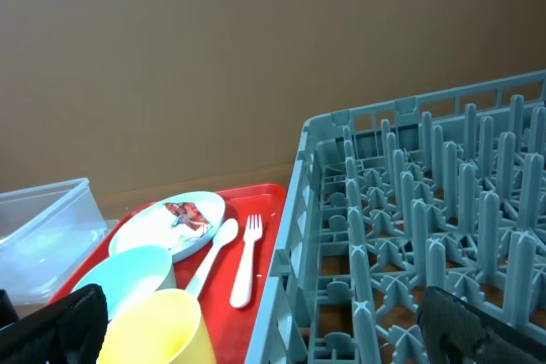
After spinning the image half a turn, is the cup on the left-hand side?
no
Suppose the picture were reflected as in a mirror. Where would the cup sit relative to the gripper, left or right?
right
